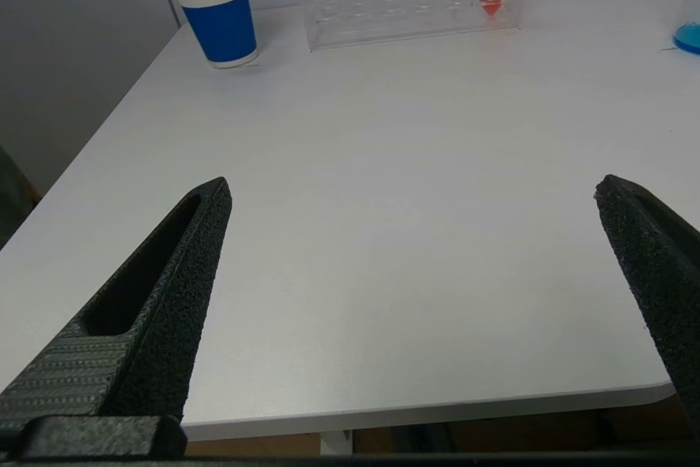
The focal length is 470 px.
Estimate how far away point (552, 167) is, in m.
0.328
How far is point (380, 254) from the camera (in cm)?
28.5
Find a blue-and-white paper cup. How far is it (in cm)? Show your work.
Pixel: (214, 0)
Endpoints: (189, 23), (250, 10)
Size in pixels = sqrt((250 - 189)**2 + (23 - 10)**2) = 62 px
True size ~ 6.6 cm
Distance = focal length * true size / size in pixels = 470 * 6.6 / 62 = 50.0 cm
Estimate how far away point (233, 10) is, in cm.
48.9
